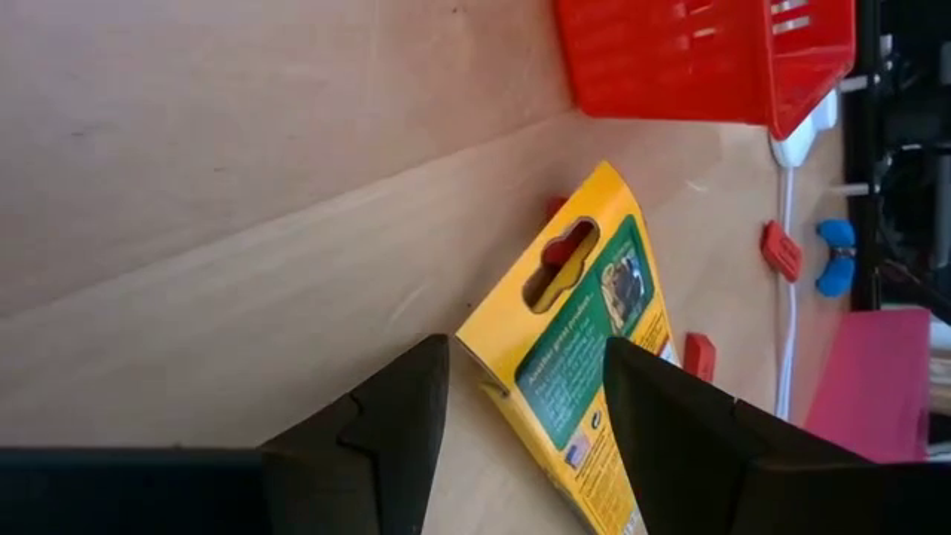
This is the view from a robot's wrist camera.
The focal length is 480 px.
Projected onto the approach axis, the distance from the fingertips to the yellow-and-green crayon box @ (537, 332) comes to 1.2 cm.
